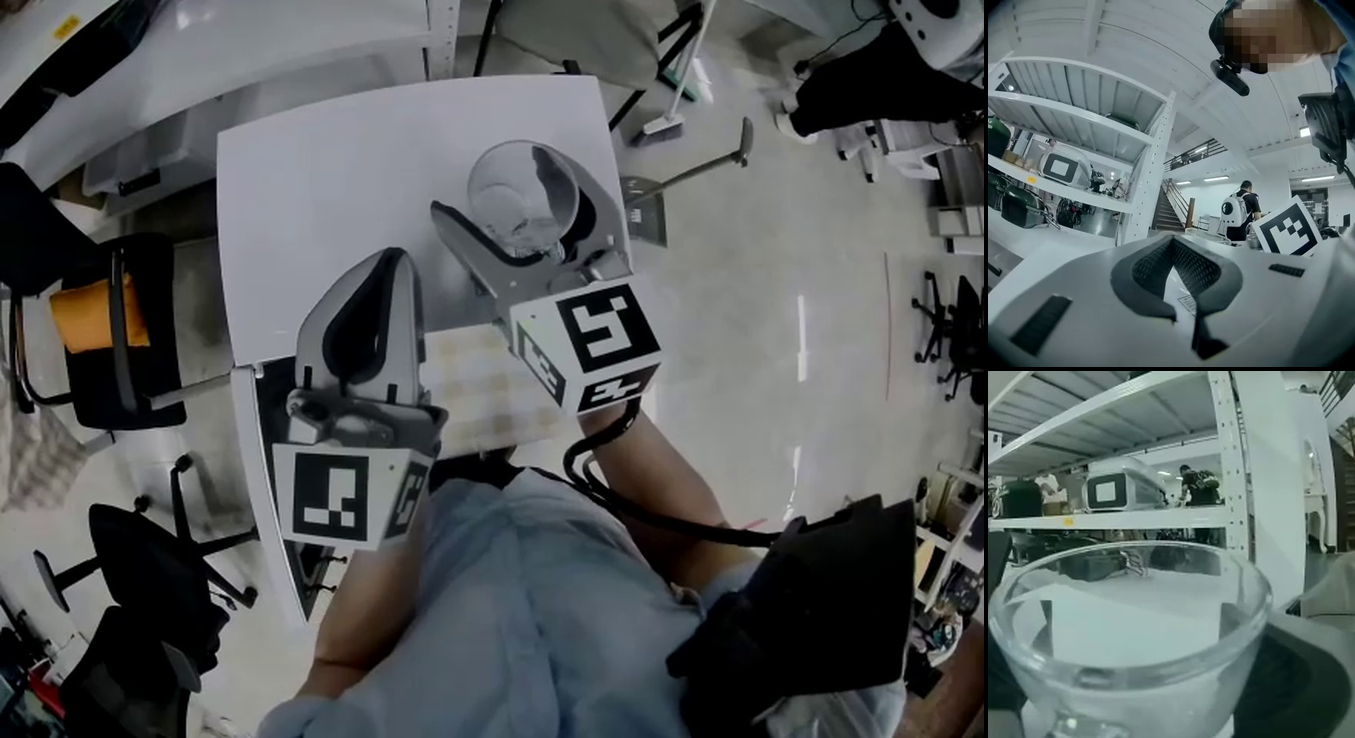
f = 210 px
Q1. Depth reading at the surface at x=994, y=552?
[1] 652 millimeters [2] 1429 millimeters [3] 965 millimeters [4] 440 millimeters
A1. 1

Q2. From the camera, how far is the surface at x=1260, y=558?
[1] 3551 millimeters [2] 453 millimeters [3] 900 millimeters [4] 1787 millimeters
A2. 3

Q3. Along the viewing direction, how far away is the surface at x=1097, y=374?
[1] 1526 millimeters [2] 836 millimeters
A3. 2

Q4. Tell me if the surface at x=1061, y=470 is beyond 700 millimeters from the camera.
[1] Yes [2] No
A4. 1

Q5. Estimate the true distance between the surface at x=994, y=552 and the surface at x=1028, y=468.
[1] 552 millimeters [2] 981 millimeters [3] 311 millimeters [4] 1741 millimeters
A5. 2

